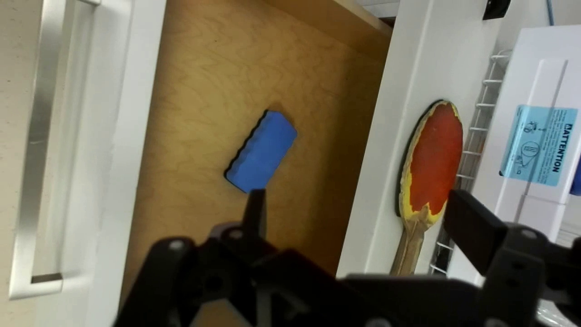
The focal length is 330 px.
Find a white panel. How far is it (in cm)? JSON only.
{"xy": [507, 193], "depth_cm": 43.2}
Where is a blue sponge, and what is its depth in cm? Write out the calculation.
Location: (262, 152)
Edge pixels: (238, 188), (286, 117)
Apparent span = √((286 − 238)² + (188 − 117)²) = 86 px
True span ≈ 11.0 cm
Depth = focal length × true span / apparent span = 330 × 11.0 / 86 = 42.2 cm
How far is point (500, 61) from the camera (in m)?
0.494
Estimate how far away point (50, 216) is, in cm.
28.7
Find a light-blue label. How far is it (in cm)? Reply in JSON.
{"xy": [538, 145], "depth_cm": 41.6}
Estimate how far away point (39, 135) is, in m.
0.235
